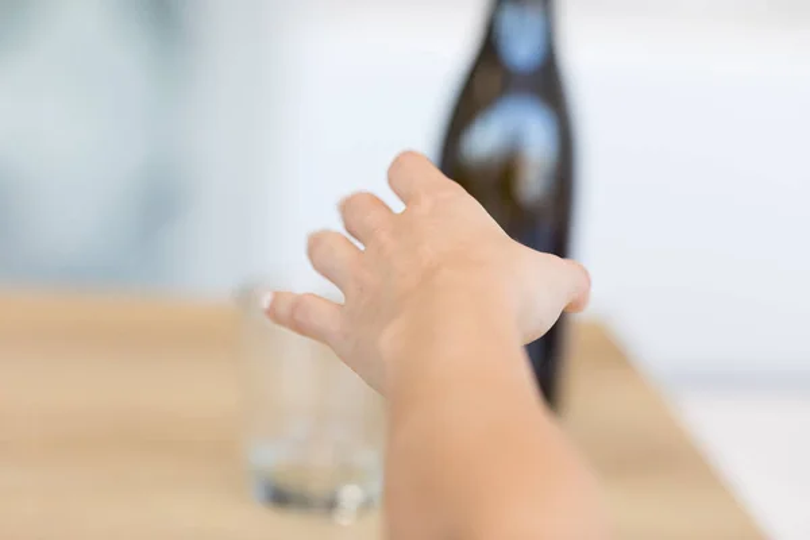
max dimension of the drinking glass near column 307, row 421 - 13.0 cm
estimated width of the drinking glass near column 307, row 421 - 7.1 cm
depth to the drinking glass near column 307, row 421 - 85.2 cm
